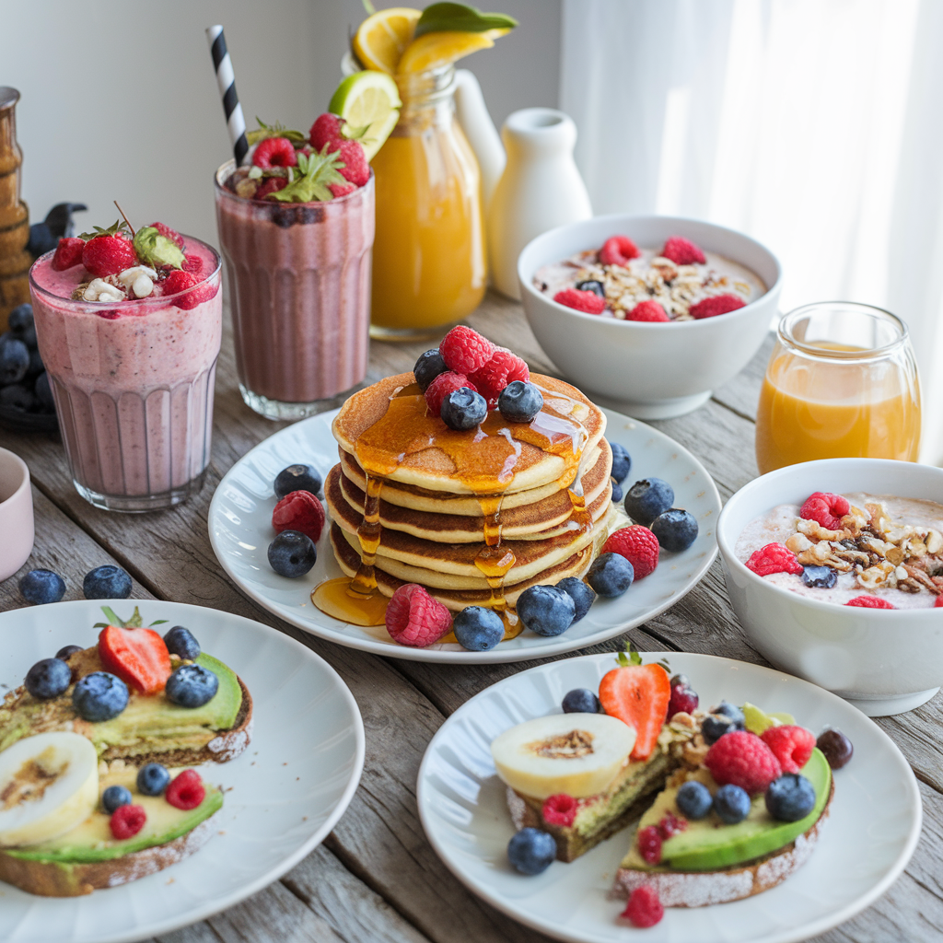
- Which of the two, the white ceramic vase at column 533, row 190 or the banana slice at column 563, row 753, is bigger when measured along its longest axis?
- the white ceramic vase
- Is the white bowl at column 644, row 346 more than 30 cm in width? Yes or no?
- no
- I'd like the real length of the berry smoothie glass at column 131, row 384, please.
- 13.0 cm
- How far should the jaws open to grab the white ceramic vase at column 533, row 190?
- 6.1 cm
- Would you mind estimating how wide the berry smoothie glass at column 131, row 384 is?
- 8.3 cm
